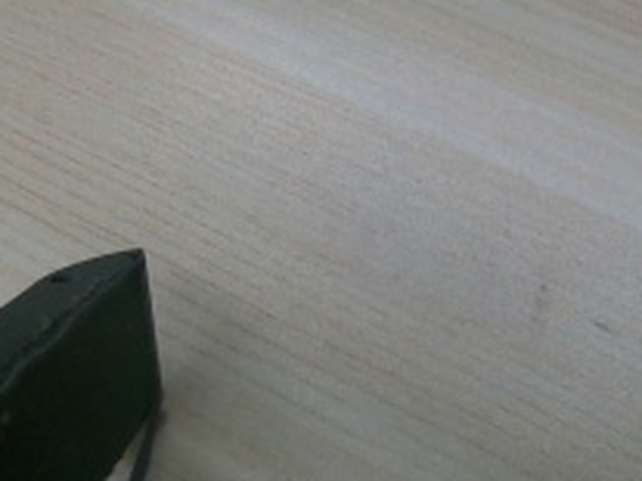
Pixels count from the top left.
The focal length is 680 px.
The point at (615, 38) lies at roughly 4.7in from the camera.
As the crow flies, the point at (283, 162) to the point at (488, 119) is 1.4in.
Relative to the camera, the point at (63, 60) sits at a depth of 5.2in.
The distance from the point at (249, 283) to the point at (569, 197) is 2.1in.
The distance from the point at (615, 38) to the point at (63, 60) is 4.1in.
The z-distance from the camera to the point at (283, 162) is 4.6in.
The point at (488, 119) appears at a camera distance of 4.6in.
